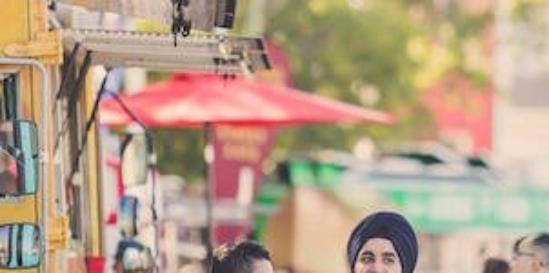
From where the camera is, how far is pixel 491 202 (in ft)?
109

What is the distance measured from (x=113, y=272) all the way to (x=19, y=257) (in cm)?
356

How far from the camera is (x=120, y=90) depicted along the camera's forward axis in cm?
2122

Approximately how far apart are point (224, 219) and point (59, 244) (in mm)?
16077

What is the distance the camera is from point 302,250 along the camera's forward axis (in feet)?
103

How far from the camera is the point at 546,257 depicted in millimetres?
11690

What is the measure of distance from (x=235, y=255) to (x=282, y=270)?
1963 centimetres

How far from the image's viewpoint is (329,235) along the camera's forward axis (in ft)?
104

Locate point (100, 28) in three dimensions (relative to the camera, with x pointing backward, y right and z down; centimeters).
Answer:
(-1327, -92, -57)

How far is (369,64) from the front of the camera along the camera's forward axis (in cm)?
3663

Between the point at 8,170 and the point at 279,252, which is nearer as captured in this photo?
the point at 8,170

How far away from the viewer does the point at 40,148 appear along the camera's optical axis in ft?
35.0

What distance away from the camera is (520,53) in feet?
191

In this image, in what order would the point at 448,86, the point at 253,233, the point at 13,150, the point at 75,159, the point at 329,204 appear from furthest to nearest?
the point at 448,86, the point at 329,204, the point at 253,233, the point at 75,159, the point at 13,150

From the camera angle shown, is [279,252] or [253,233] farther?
[279,252]

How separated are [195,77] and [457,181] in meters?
17.0

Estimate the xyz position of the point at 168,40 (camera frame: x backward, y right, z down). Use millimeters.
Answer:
(-11992, -510, -459)

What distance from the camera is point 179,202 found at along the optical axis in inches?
1161

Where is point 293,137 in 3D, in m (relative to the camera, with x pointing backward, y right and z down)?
(-37.89, 0.29, 0.01)

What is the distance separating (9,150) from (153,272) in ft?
12.3

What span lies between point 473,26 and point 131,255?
90.1ft

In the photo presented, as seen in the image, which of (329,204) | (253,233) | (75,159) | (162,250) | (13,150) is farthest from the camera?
(329,204)

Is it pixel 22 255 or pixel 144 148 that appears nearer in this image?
pixel 22 255
